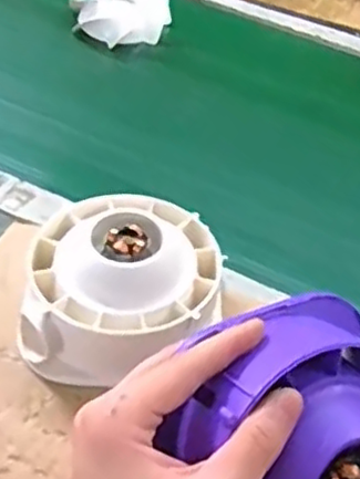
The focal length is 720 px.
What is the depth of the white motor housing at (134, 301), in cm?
49.8
